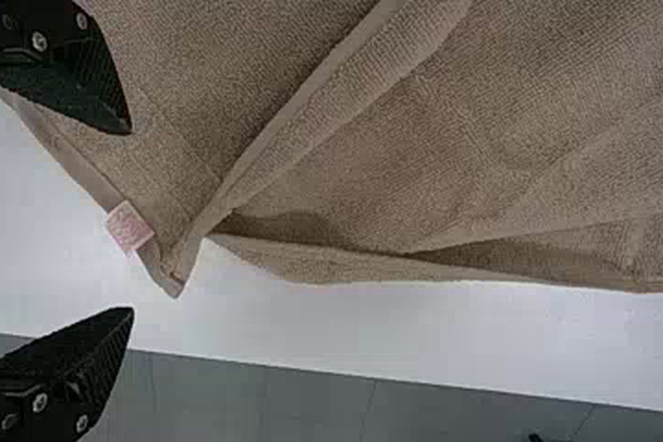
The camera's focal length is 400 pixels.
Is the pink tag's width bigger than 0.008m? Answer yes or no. yes
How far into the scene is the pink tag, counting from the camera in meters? 0.241m
